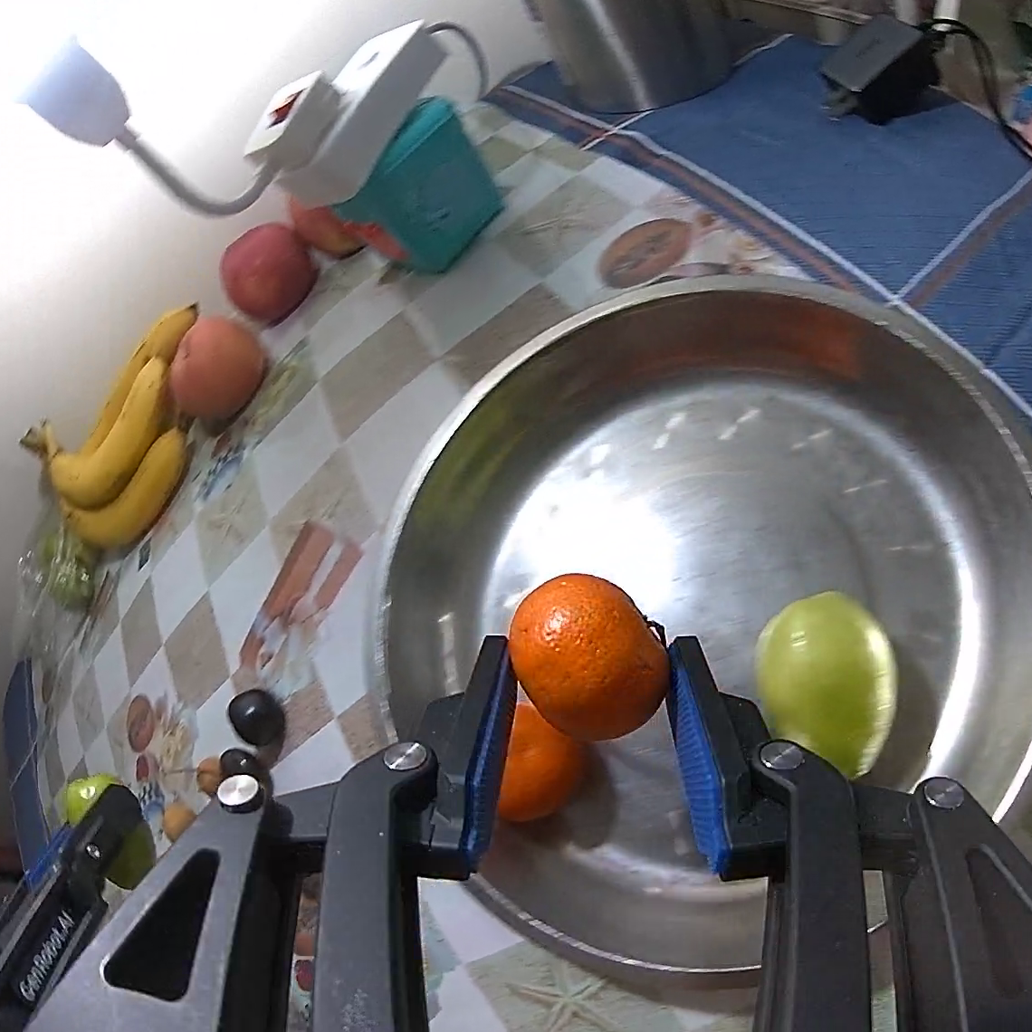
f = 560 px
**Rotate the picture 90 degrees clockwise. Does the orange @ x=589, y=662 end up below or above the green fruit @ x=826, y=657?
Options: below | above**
above

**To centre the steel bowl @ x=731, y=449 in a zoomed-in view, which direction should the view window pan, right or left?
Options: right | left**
right

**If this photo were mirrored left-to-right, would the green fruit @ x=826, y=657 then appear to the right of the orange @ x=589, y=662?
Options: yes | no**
no

